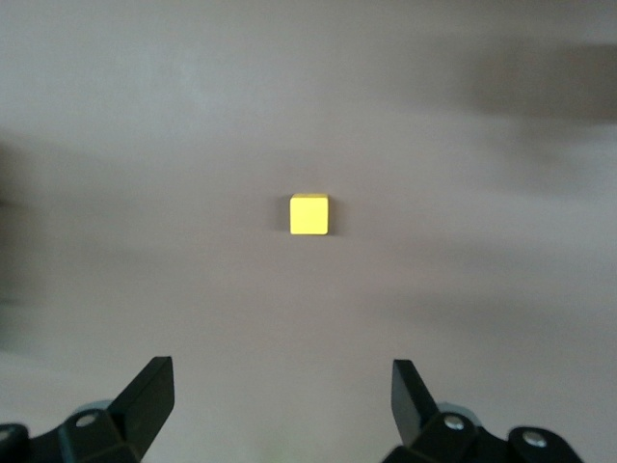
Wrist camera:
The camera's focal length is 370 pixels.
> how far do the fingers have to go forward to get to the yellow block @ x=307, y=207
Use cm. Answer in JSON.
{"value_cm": 34.4}
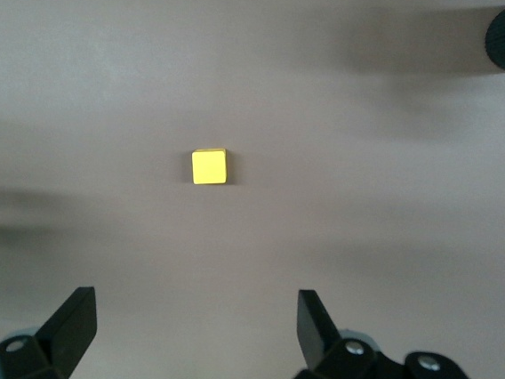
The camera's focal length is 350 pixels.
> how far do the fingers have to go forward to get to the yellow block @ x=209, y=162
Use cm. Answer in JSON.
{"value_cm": 36.9}
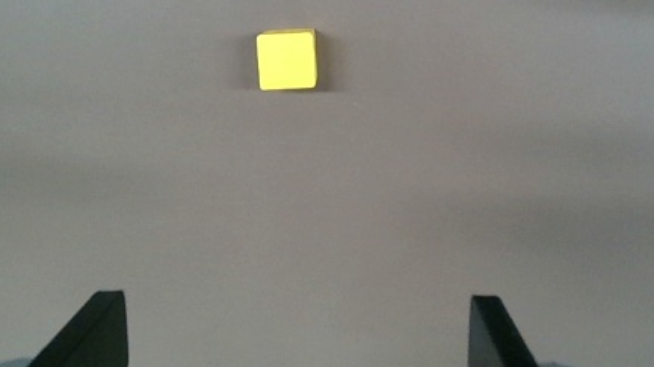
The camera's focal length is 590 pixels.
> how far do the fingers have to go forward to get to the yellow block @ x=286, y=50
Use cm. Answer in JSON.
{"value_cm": 36.0}
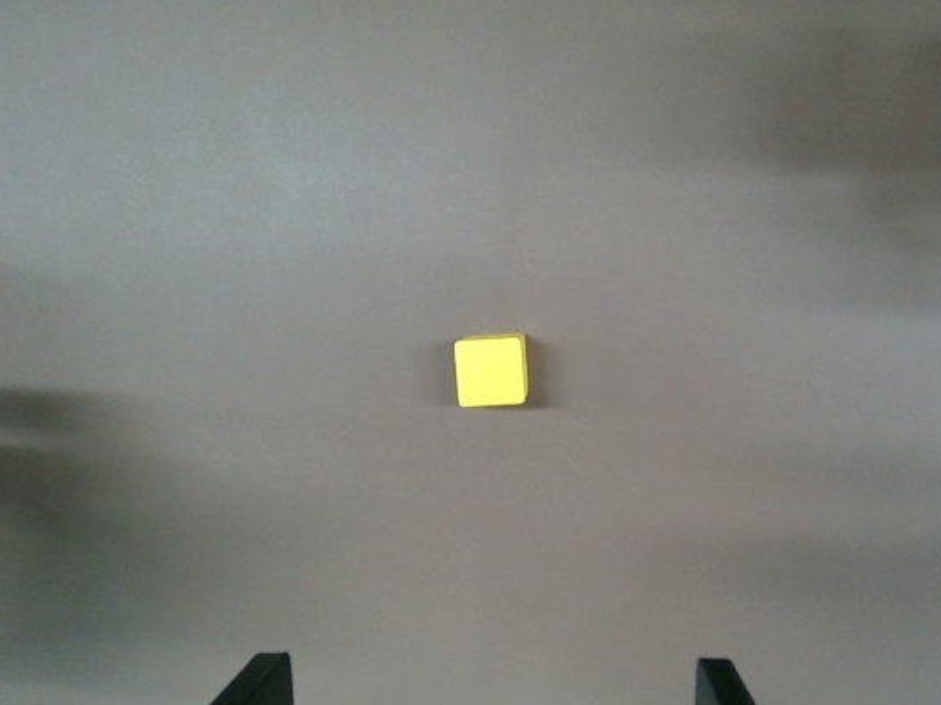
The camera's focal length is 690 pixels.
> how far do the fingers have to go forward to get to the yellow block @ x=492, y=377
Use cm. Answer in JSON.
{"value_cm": 35.6}
